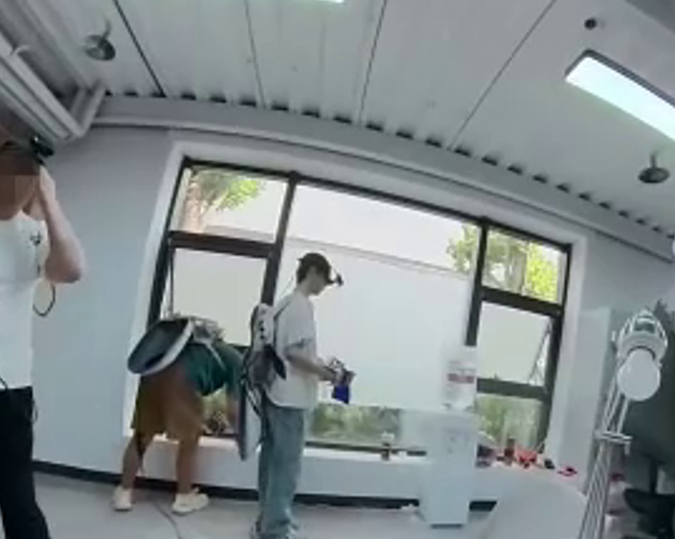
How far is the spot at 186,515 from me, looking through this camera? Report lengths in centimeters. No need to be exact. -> 214 centimeters.
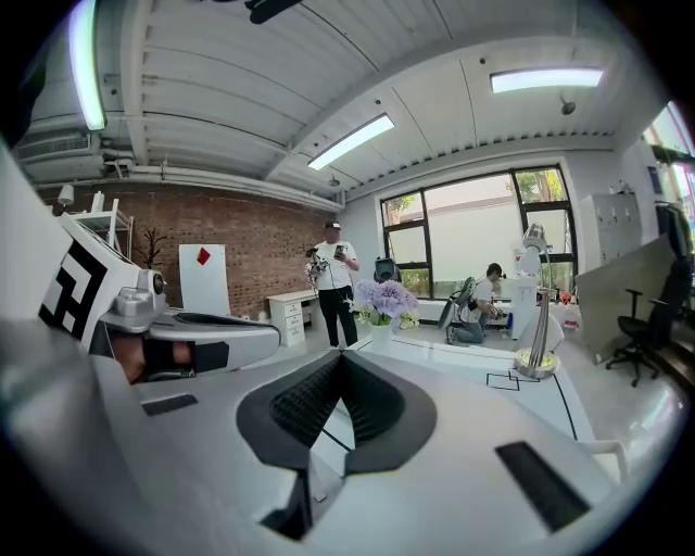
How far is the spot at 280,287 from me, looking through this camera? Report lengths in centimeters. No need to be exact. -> 282 centimeters.
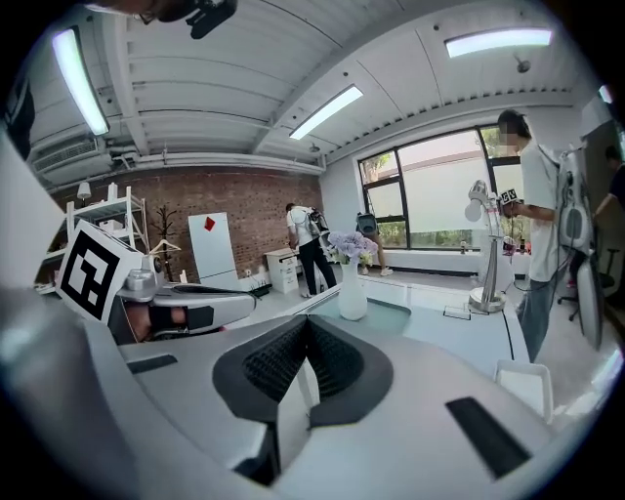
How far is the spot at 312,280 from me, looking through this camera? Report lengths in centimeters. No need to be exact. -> 202 centimeters.
